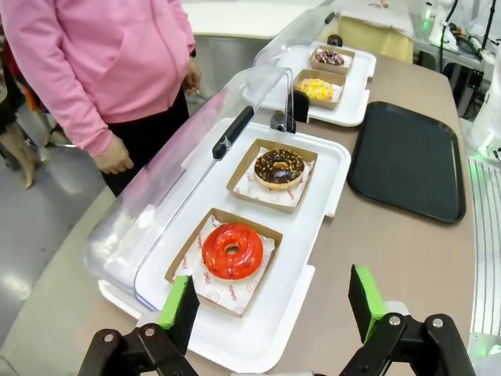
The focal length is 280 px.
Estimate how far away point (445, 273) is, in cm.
39.8
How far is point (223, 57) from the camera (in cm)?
165.2
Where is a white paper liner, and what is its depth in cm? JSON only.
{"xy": [232, 295], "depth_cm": 40.4}
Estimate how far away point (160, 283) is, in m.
0.420
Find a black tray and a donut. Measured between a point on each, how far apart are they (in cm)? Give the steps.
Black tray: pixel (405, 164), depth ≈ 55.6 cm
Donut: pixel (232, 248), depth ≈ 43.3 cm
Offset across the image ≈ 39.7 cm
Depth offset = 55.6 - 43.3 = 12.3 cm
Distance = sqrt(offset across the image^2 + depth offset^2) = sqrt(39.7^2 + 12.3^2) = 41.6 cm
